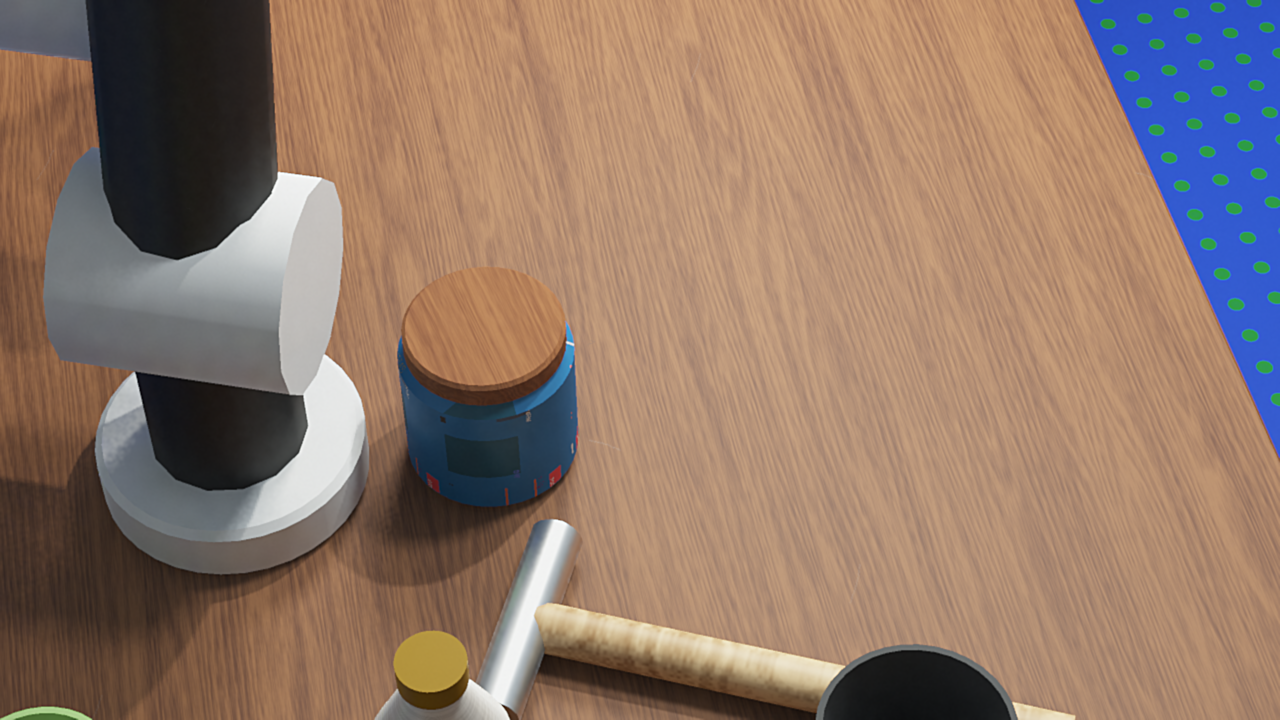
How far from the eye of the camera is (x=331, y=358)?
1484mm

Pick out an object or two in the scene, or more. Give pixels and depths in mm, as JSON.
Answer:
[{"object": "jar", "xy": [488, 386], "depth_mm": 1346}]

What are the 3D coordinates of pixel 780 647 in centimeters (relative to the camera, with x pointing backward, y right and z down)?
(-136.0, 6.9, 14.1)

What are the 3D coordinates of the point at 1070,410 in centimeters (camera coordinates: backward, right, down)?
(-145.4, 22.7, 2.7)

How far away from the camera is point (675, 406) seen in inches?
57.46

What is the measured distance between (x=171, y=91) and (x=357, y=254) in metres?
0.329

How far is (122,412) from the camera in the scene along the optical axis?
1.417 meters

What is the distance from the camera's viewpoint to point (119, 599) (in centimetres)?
138.4

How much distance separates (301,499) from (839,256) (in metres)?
0.341

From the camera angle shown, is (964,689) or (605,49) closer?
(964,689)

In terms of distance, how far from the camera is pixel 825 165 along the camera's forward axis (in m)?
1.573

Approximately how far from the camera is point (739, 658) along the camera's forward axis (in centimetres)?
132.5

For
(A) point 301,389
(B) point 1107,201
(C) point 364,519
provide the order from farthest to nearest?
(B) point 1107,201
(C) point 364,519
(A) point 301,389

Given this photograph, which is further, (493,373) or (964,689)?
(493,373)

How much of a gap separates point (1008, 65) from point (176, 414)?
56.0 cm

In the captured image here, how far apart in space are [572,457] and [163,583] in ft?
0.712

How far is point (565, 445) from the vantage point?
1.409 metres

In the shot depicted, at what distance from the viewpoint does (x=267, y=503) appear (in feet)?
4.519
